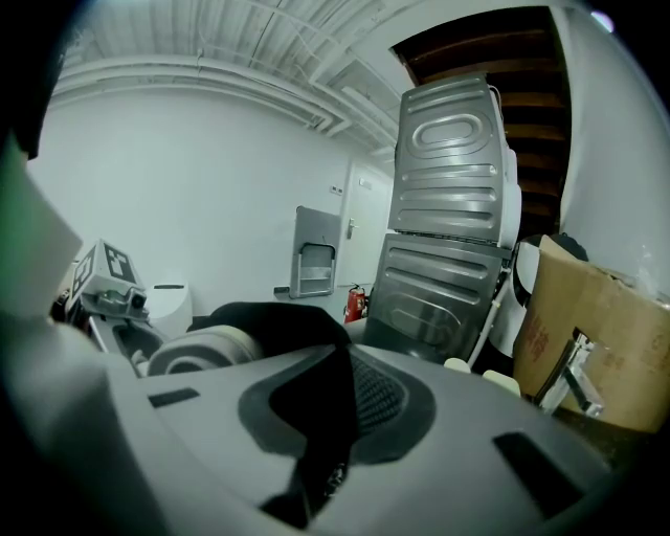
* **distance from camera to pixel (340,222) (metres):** 2.1
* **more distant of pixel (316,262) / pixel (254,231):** pixel (316,262)
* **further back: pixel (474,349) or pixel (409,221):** pixel (409,221)
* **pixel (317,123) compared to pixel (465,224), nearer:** pixel (465,224)
